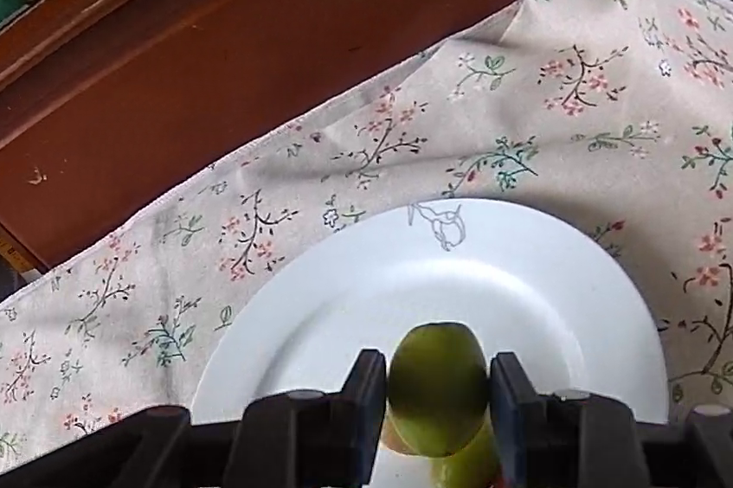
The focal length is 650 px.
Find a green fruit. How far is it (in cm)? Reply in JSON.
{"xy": [440, 384], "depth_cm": 13.7}
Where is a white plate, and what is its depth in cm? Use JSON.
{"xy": [536, 291], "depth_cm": 25.8}
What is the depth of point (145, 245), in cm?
37.9
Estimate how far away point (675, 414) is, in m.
0.21
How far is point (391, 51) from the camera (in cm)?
38.5
